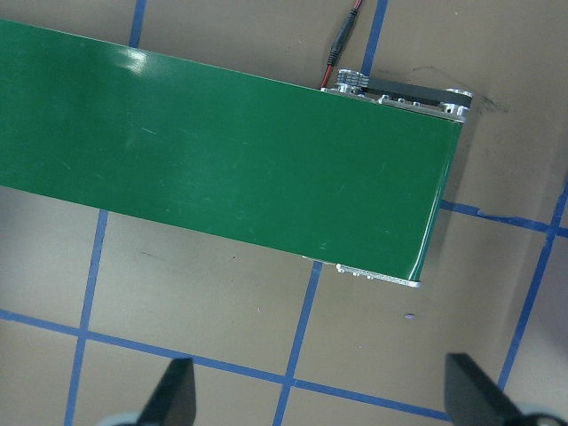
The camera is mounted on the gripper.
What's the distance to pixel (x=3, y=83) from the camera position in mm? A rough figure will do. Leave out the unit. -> 373
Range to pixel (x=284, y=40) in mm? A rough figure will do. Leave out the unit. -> 426
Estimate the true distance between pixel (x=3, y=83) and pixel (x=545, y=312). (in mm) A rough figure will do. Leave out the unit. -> 599
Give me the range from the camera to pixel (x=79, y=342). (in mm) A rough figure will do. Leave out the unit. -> 477
